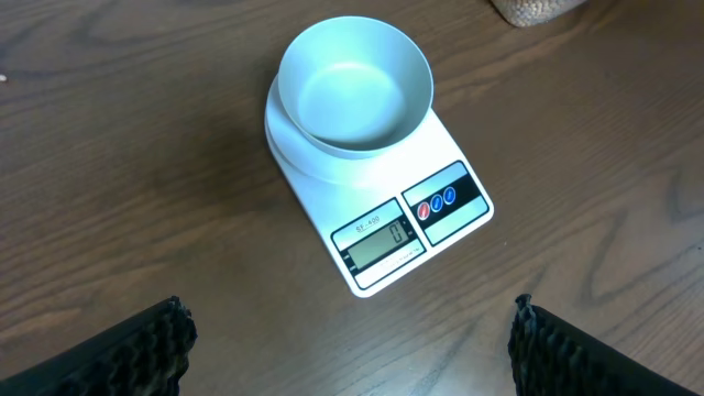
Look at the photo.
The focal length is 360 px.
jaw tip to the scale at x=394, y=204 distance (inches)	9
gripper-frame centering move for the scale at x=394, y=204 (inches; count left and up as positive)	(-1, -3)
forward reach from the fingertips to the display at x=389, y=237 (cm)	19
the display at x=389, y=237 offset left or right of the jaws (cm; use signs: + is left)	-3
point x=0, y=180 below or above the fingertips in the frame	above
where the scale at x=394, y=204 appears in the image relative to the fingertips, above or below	above
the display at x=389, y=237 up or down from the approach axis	down
